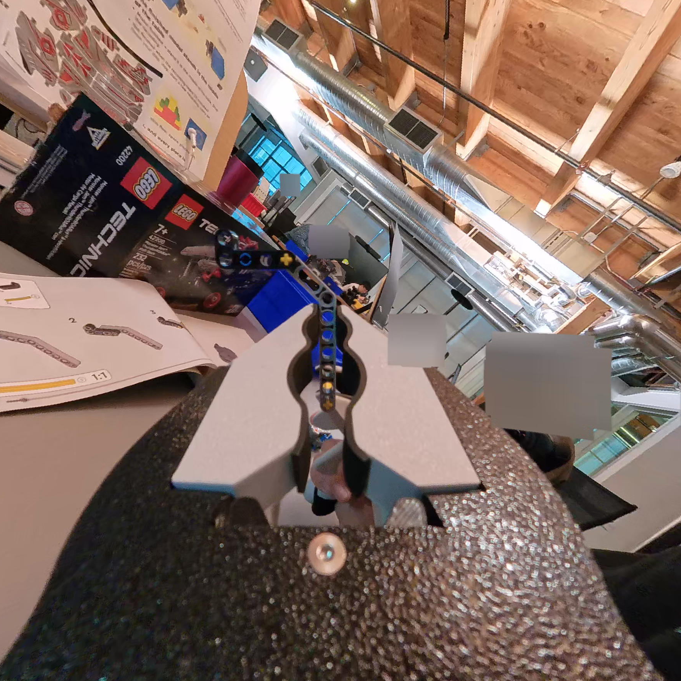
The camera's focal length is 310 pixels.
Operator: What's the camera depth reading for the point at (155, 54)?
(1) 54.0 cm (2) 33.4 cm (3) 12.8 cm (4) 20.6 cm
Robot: (2) 33.4 cm
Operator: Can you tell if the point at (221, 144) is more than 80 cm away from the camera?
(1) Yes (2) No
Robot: (2) No
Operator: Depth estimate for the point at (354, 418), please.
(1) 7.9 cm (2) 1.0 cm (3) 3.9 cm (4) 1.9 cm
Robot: (1) 7.9 cm
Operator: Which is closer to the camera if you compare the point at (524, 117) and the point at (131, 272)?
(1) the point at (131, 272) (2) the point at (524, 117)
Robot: (1) the point at (131, 272)
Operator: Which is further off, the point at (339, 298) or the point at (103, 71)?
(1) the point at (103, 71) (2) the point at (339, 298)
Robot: (2) the point at (339, 298)
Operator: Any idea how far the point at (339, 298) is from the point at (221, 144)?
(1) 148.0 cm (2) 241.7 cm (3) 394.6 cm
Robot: (3) 394.6 cm
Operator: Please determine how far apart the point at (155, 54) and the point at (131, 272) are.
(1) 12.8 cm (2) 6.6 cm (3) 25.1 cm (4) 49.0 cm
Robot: (3) 25.1 cm
